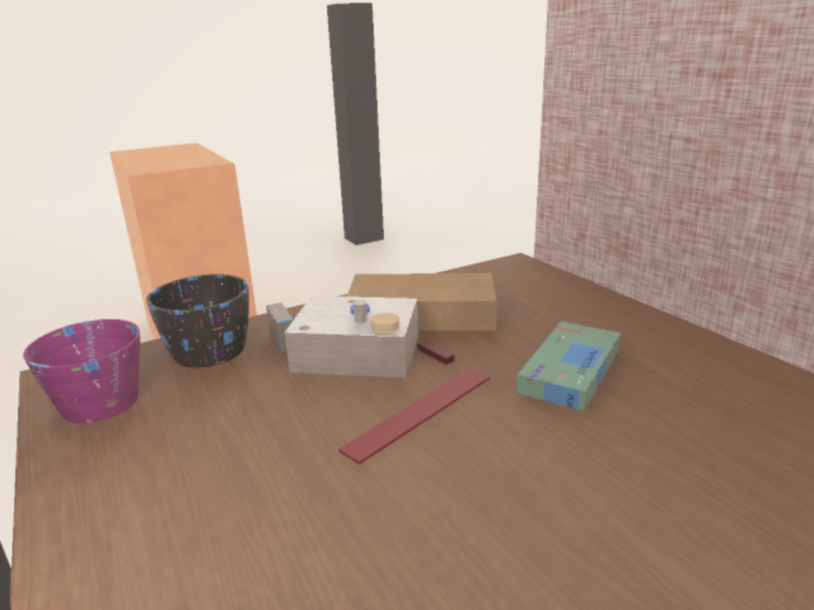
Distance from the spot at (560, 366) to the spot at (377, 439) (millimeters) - 247 mm
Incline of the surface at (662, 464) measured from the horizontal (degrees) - 0°
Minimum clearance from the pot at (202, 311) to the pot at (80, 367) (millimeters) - 34 mm
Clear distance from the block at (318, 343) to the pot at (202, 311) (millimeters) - 72 mm
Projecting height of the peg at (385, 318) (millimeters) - 12 mm
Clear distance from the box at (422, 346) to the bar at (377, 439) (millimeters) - 31 mm
